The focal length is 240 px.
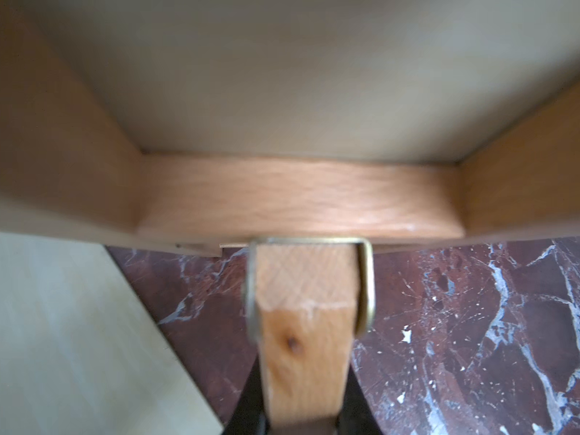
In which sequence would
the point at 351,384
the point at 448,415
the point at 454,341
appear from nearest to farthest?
the point at 351,384 → the point at 448,415 → the point at 454,341

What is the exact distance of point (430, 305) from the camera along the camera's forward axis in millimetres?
252

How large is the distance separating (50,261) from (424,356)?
0.373m

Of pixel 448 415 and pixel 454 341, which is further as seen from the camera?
pixel 454 341

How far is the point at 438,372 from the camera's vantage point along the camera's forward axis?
223mm

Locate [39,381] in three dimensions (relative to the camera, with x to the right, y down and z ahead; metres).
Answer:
(-0.193, 0.119, 0.198)

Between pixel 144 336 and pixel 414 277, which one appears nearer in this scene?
pixel 144 336

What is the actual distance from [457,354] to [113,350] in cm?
31.4

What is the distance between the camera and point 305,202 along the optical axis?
57 millimetres

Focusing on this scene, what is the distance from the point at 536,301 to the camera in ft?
0.847

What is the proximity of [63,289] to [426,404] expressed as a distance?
344 mm

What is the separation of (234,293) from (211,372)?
0.066 m

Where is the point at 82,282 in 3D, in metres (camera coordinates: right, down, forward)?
(-0.196, 0.058, 0.241)

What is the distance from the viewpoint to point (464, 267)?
27.5cm

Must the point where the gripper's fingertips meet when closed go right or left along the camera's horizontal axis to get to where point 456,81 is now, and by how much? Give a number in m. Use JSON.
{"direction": "right", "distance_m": 0.025}

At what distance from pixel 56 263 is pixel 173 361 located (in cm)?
15.1

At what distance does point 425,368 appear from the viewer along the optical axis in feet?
0.734

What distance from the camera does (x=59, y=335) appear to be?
216 mm

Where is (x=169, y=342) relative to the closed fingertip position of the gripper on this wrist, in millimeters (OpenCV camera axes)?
(-114, 56, 133)

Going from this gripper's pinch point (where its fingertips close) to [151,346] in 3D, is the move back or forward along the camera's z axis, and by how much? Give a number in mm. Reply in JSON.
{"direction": "forward", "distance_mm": 123}

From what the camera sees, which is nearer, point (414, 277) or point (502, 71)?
point (502, 71)

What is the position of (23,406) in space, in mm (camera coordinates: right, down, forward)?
(-196, 130, 189)

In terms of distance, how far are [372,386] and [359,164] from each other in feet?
0.745

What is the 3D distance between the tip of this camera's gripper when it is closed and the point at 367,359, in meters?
0.165

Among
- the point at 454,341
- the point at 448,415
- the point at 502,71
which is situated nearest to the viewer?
the point at 502,71

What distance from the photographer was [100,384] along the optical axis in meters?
0.200

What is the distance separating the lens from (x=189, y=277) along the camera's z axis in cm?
25.8
